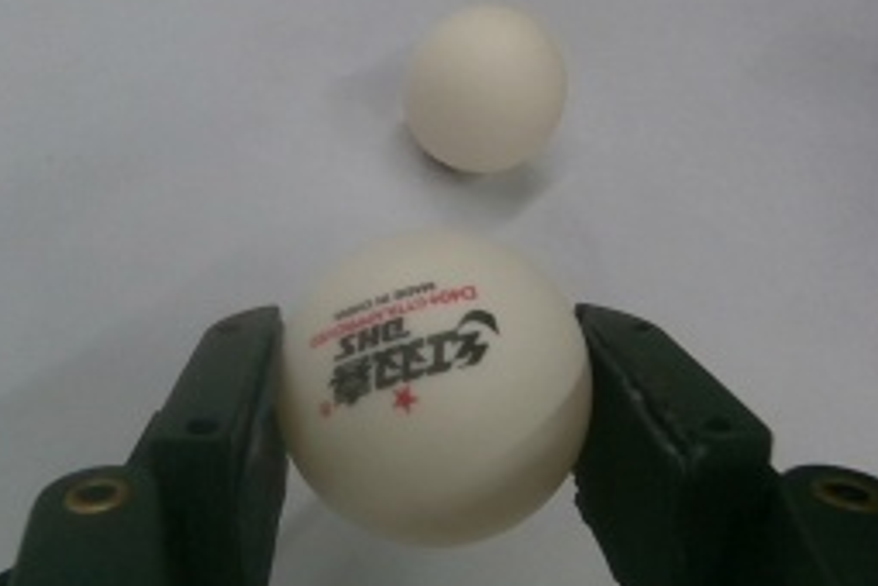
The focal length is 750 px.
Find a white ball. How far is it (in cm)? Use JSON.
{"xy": [435, 384], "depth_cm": 7.2}
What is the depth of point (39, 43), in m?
0.19
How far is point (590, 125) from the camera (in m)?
0.22
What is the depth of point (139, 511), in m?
0.07
